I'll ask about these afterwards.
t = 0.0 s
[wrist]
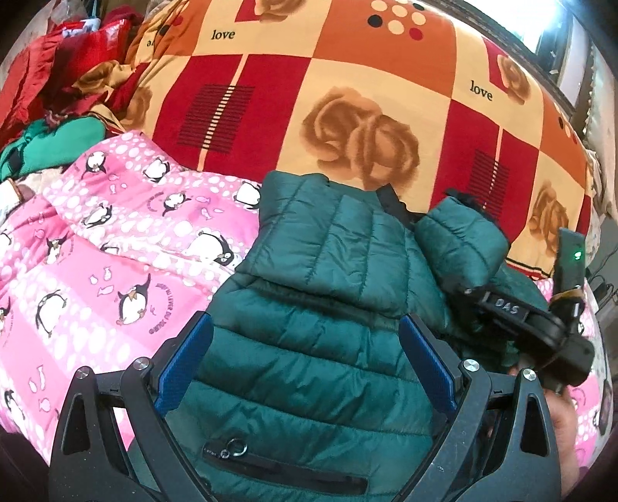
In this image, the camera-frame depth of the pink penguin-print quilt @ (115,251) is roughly 8.4 in.
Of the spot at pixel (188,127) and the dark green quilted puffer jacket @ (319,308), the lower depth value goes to the dark green quilted puffer jacket @ (319,308).
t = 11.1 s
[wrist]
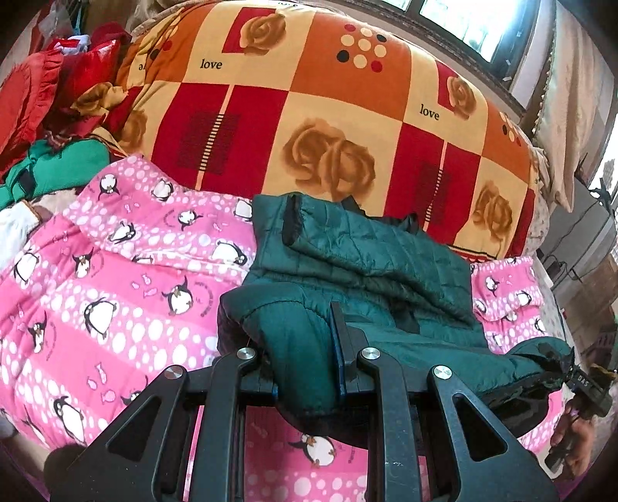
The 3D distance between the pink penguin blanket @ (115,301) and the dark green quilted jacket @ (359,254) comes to 13.3 in.
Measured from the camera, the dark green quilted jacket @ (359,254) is 13.1 in away.
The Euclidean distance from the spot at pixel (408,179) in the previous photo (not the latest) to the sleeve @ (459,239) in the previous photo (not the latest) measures 6.9 in.
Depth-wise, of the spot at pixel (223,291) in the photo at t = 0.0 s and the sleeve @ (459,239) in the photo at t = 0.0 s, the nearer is the spot at pixel (223,291) in the photo at t = 0.0 s.
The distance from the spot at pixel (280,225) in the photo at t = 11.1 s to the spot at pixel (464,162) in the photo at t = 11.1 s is 20.2 in.
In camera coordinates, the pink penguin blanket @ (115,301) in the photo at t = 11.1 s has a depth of 8.8 in.
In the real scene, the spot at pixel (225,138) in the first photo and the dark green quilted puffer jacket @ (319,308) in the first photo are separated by 13.2 in, point to point.
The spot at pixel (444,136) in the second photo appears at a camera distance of 18.4 in.
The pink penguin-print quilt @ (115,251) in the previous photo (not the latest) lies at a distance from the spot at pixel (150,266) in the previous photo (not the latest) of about 2.4 in.
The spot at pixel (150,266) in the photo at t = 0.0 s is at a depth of 8.4 in.
